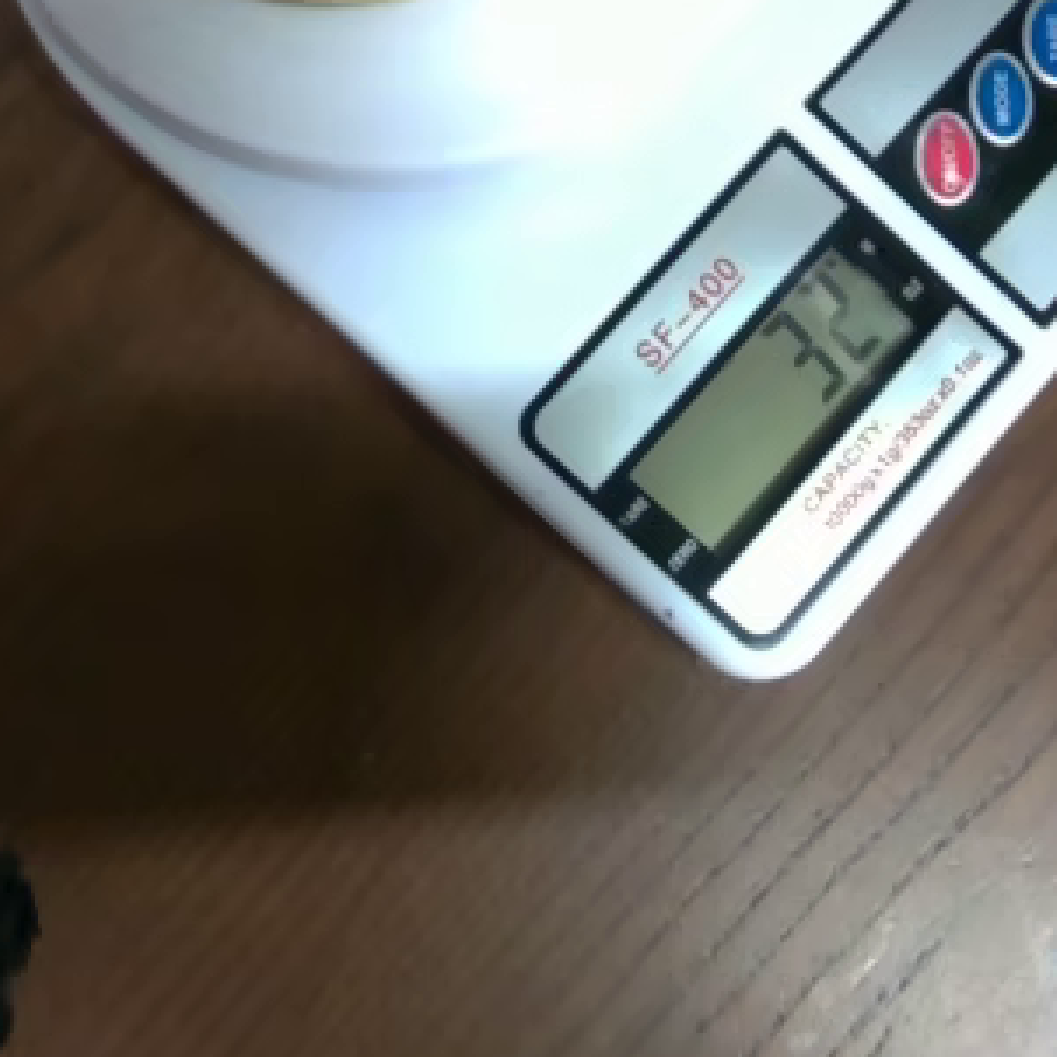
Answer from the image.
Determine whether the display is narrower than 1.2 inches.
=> Yes.
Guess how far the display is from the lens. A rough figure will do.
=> 7 inches.
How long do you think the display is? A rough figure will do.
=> 2 inches.
